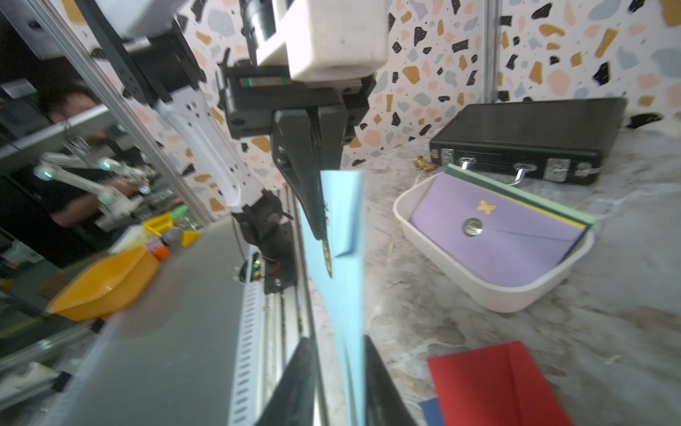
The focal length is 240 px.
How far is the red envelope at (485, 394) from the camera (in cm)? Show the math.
Actual span ~ 11.1 cm
Edges: (439, 404), (548, 382)
Apparent span = sqrt((548 - 439)**2 + (404 - 382)**2) = 111 px
Depth = focal length * actual span / apparent span = 240 * 11.1 / 111 = 24.0 cm
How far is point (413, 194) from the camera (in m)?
0.46
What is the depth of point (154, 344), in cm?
47.4
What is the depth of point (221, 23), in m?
0.59
